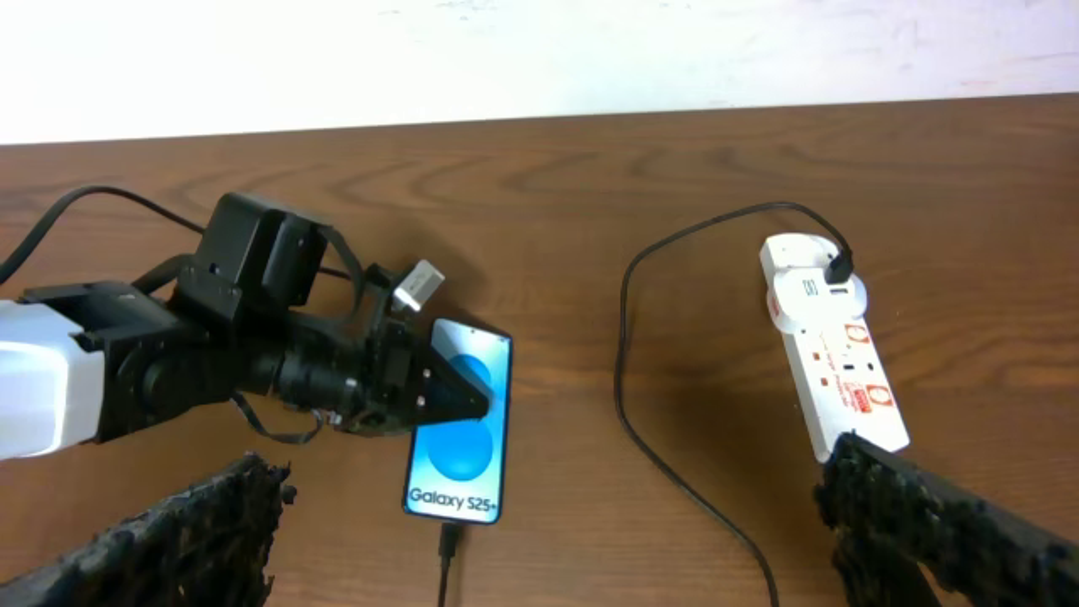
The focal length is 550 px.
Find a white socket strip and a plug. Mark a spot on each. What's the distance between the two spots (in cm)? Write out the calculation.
White socket strip: pixel (830, 356), depth ~ 43.7 cm
Plug: pixel (838, 265), depth ~ 42.2 cm
Difference across the image ~ 7.2 cm
Depth difference = 43.7 - 42.2 = 1.5 cm
Total distance = sqrt(difference across the image**2 + depth difference**2) = sqrt(7.2**2 + 1.5**2) = 7.4 cm
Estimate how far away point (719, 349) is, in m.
0.48
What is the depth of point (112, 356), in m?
0.26
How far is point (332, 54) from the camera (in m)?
0.57
